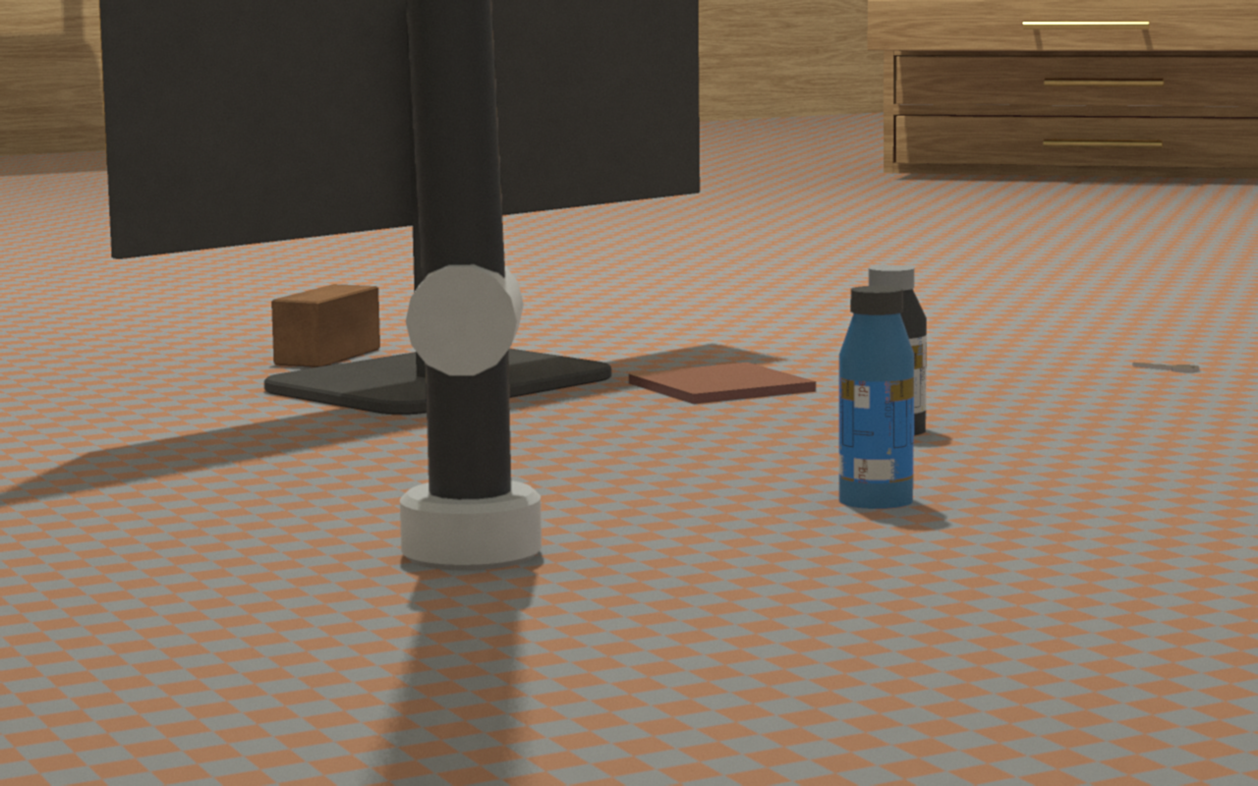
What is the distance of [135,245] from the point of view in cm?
171.2

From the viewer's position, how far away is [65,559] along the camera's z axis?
1.39 metres

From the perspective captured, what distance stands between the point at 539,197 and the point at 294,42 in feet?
0.86

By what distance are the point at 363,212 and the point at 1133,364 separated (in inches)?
23.21

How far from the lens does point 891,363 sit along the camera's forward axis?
4.831 ft

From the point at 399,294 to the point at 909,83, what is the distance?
4.334ft

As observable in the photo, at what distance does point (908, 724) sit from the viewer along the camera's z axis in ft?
3.54

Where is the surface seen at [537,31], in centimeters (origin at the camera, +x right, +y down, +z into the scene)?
(-6.9, -27.0, 194.9)

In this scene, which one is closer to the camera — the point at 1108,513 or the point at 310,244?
the point at 1108,513

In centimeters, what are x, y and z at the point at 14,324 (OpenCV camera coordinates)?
(-53.3, -5.9, 225.7)

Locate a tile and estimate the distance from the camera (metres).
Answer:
[721,382], 1.870 metres

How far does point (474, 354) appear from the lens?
4.384 feet

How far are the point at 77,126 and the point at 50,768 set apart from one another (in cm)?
322.1

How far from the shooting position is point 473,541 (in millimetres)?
1347

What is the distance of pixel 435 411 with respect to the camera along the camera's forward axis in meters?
1.36

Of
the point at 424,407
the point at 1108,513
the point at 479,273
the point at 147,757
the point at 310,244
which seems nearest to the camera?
the point at 147,757

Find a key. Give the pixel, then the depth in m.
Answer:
(1173, 368), 1.936 m

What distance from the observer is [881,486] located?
1.48 metres
